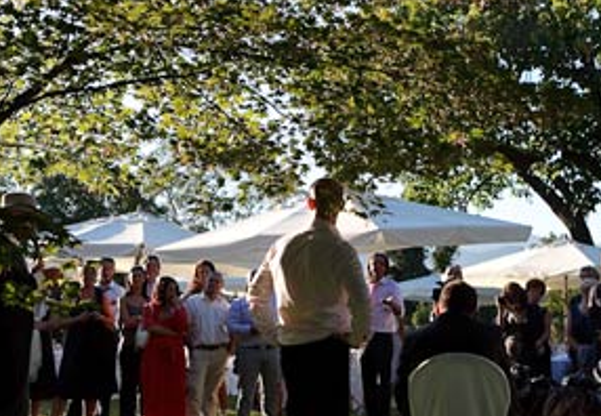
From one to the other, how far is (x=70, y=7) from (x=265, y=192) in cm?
181

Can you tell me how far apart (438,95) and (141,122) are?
1.73 m

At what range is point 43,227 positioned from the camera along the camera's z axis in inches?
273

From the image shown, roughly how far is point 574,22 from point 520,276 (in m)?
14.2

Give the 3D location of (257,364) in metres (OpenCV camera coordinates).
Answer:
(-0.47, 1.71, 16.93)

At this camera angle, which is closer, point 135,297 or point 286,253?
point 286,253

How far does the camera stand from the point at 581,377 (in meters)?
11.8

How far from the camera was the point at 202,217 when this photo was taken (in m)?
9.35

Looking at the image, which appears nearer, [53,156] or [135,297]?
[53,156]

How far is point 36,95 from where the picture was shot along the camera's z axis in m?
7.94

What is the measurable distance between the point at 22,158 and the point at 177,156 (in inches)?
35.1

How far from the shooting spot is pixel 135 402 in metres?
18.2

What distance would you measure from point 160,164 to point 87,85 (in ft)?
3.93

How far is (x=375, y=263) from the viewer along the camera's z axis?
1719 cm

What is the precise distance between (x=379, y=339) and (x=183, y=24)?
375 inches

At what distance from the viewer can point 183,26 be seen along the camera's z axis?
8088 mm

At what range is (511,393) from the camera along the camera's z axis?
8.33 m

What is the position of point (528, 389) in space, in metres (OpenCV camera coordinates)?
(1.59, 1.27, 10.78)

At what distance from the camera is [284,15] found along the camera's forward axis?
8518 mm

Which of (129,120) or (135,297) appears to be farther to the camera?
(135,297)

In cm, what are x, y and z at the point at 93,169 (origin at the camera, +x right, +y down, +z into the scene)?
(-122, -23, 914)
